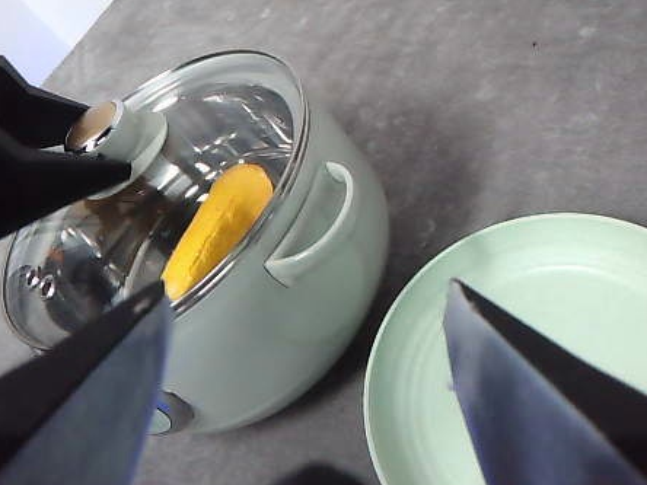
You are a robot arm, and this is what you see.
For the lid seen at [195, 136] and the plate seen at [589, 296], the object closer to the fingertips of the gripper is the plate.
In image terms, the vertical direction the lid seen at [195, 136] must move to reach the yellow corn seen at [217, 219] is down.
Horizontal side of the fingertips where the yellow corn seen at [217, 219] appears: left
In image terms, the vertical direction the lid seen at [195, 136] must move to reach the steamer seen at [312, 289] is down.
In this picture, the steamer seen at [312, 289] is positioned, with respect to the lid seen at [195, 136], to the right.
